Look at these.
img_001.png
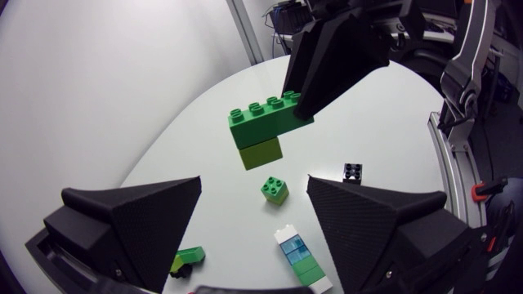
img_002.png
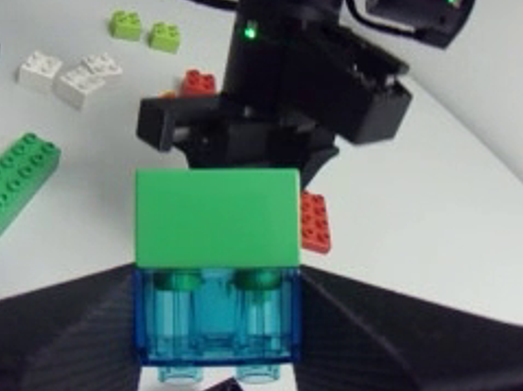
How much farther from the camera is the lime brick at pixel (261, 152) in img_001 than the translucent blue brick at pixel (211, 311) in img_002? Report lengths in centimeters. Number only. 5.0
